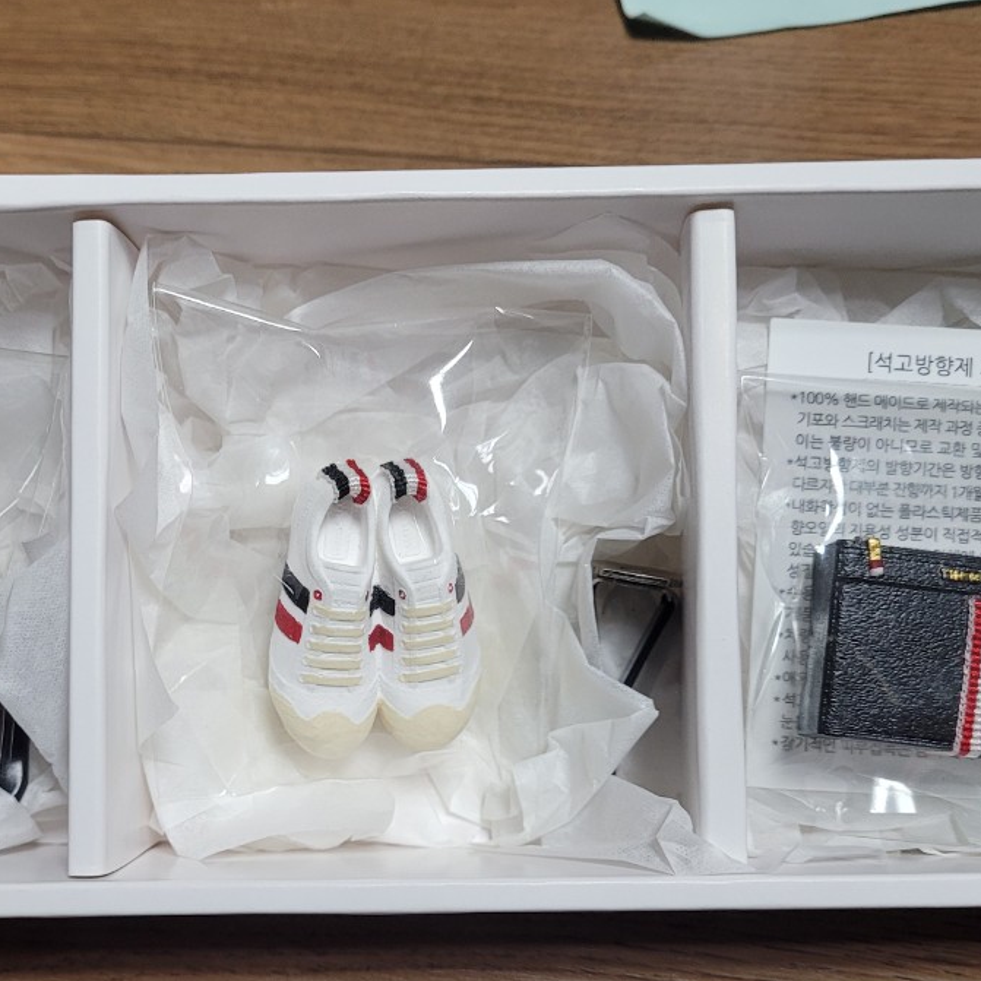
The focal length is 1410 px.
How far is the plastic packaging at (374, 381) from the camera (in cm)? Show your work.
Endpoints: (403, 269), (403, 845)
Actual size ~ 9.5 cm
Apparent size = 845 - 269 = 576 px
Depth = focal length * actual size / apparent size = 1410 * 9.5 / 576 = 23.3 cm
